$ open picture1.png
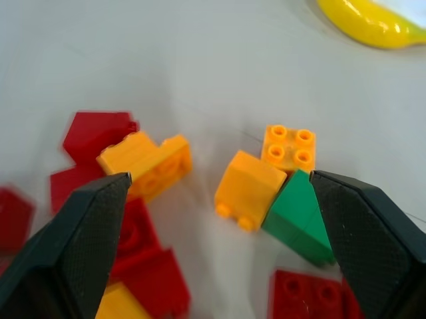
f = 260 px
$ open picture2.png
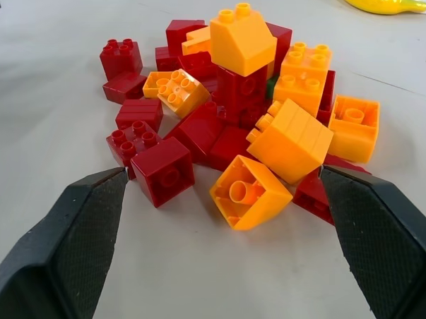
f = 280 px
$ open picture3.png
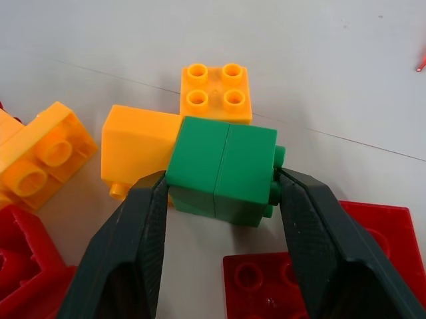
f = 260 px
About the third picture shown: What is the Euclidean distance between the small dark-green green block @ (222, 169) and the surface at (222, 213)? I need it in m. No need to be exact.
0.02
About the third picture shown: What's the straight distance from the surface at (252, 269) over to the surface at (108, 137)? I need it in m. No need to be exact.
0.07
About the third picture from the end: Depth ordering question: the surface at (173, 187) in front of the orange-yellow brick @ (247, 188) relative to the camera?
no
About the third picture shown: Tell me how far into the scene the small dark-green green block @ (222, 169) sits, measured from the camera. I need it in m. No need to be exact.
0.09
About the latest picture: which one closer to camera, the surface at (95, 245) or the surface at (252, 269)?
surface at (95, 245)
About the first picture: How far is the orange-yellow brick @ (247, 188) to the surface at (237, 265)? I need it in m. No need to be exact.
0.04
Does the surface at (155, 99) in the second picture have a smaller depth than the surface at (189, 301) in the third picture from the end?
no
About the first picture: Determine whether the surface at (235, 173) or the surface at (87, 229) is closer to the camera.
surface at (87, 229)
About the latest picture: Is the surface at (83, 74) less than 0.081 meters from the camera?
no
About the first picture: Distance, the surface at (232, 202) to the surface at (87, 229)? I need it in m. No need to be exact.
0.08
